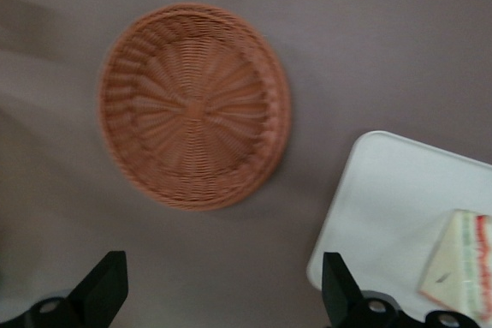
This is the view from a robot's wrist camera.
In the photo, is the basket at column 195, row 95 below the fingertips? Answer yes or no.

No.

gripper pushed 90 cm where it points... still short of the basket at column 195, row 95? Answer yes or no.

no

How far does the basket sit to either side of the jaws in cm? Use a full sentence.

The lateral shift required before the jaws line up with the basket is 7.3 cm to the left.

